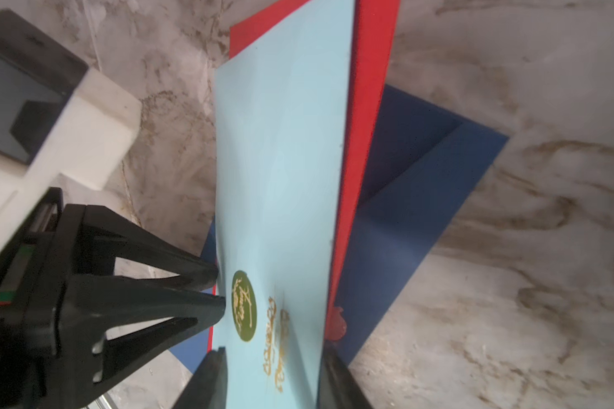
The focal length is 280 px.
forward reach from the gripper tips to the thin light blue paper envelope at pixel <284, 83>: 0.03 metres
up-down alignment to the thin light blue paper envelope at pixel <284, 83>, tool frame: up 0.08 metres
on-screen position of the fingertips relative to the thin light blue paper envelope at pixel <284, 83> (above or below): below
